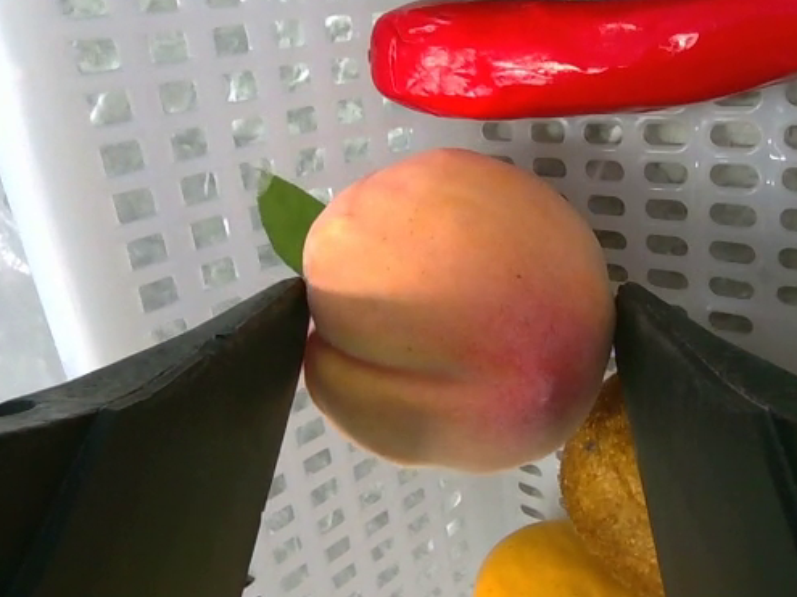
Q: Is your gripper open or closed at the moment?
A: Partly open, around a fruit
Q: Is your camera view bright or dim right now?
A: It is bright, with shiny highlights and a washed-out patch on the left.
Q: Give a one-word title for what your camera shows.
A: Peach
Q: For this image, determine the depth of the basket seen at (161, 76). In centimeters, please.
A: 13.0 centimetres
